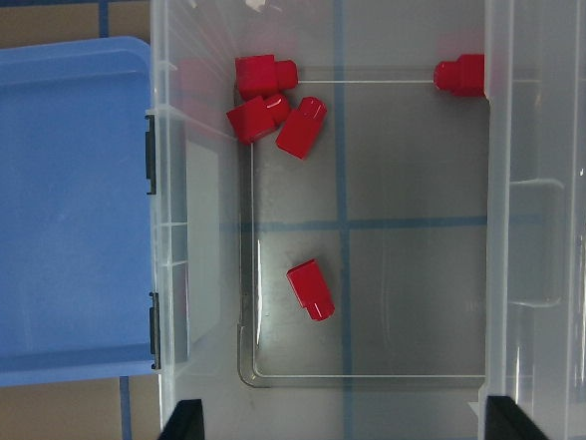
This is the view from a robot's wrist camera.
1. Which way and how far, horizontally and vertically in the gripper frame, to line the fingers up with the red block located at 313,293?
0.7 centimeters to the left and 2.5 centimeters down
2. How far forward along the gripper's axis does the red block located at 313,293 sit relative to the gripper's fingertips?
28.1 centimeters
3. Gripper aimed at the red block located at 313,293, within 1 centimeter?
no
